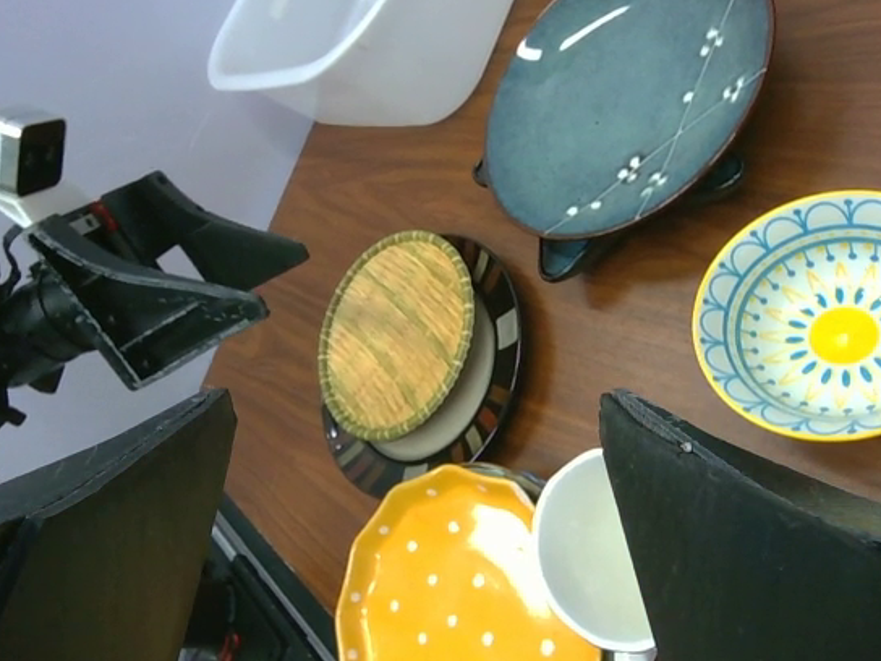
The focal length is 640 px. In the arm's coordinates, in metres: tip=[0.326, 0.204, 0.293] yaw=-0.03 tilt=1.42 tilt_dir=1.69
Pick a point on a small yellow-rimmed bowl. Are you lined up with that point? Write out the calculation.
Small yellow-rimmed bowl: pixel (807, 318)
Spot straight below the gripper: (785, 535)
Error right in the picture ≈ 0.042 m
Error up in the picture ≈ 0.104 m
Picture right, in the arm's axes = (cos(yaw), sin(yaw)) = (cos(-0.03), sin(-0.03)) = (1.000, -0.030)
Picture up, in the arm's axes = (-sin(yaw), cos(yaw)) = (0.030, 1.000)
Move = error right · picture right + error up · picture up = 0.042 · (1.000, -0.030) + 0.104 · (0.030, 1.000) = (0.045, 0.103) m
Target = tip + move = (0.326, 0.204) + (0.045, 0.103) = (0.371, 0.307) m
Length of the move = √(0.045² + 0.103²) = 0.112 m
Lined up (within 0.02 m)? 0.112 ≥ 0.02, so no
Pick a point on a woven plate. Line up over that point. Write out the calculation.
Woven plate: pixel (400, 311)
Spot straight below the gripper: (785, 535)
Error right in the picture ≈ -0.245 m
Error up in the picture ≈ 0.205 m
Picture right, in the arm's axes = (cos(yaw), sin(yaw)) = (cos(-0.03), sin(-0.03)) = (1.000, -0.030)
Picture up, in the arm's axes = (-sin(yaw), cos(yaw)) = (0.030, 1.000)
Move = error right · picture right + error up · picture up = -0.245 · (1.000, -0.030) + 0.205 · (0.030, 1.000) = (-0.239, 0.212) m
Target = tip + move = (0.326, 0.204) + (-0.239, 0.212) = (0.087, 0.416) m
Length of the move = √((-0.239)² + 0.212²) = 0.319 m
Lined up before the move (within 0.02 m)? 0.319 ≥ 0.02, so no
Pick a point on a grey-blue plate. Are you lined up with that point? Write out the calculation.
Grey-blue plate: pixel (630, 85)
Spot straight below the gripper: (785, 535)
Error right in the picture ≈ -0.011 m
Error up in the picture ≈ 0.287 m
Picture right, in the arm's axes = (cos(yaw), sin(yaw)) = (cos(-0.03), sin(-0.03)) = (1.000, -0.030)
Picture up, in the arm's axes = (-sin(yaw), cos(yaw)) = (0.030, 1.000)
Move = error right · picture right + error up · picture up = -0.011 · (1.000, -0.030) + 0.287 · (0.030, 1.000) = (-0.002, 0.287) m
Target = tip + move = (0.326, 0.204) + (-0.002, 0.287) = (0.324, 0.491) m
Length of the move = √((-0.002)² + 0.287²) = 0.287 m
Lined up (within 0.02 m)? 0.287 ≥ 0.02, so no
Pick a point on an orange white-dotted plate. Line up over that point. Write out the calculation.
Orange white-dotted plate: pixel (444, 614)
Spot straight below the gripper: (785, 535)
Error right in the picture ≈ -0.191 m
Error up in the picture ≈ -0.033 m
Picture right, in the arm's axes = (cos(yaw), sin(yaw)) = (cos(-0.03), sin(-0.03)) = (1.000, -0.030)
Picture up, in the arm's axes = (-sin(yaw), cos(yaw)) = (0.030, 1.000)
Move = error right · picture right + error up · picture up = -0.191 · (1.000, -0.030) + (-0.033) · (0.030, 1.000) = (-0.192, -0.027) m
Target = tip + move = (0.326, 0.204) + (-0.192, -0.027) = (0.134, 0.177) m
Length of the move = √((-0.192)² + (-0.027)²) = 0.194 m
Lined up before the move (within 0.02 m)? 0.194 ≥ 0.02, so no
